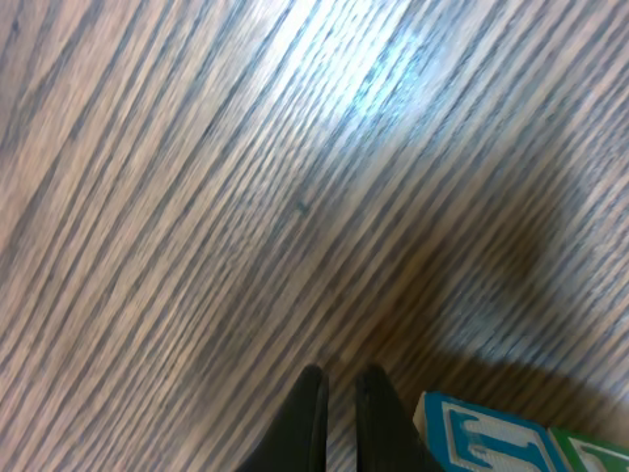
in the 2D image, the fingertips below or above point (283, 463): Above.
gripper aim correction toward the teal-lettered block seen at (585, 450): Right 2.2 in; down 0.4 in.
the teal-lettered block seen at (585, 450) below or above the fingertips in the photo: Below.
